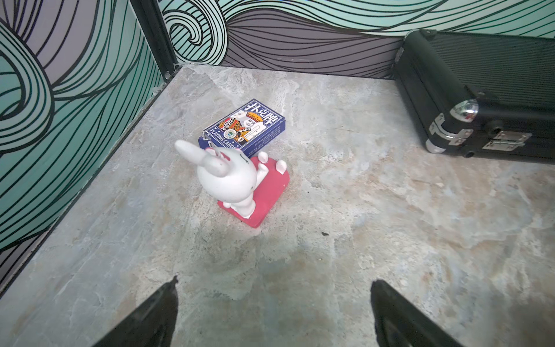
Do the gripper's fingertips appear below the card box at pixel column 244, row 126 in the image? yes
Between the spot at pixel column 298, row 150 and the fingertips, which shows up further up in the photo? the spot at pixel column 298, row 150
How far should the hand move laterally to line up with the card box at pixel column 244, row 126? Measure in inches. left: 1.5 in
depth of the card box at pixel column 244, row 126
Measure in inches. approximately 10.0 in
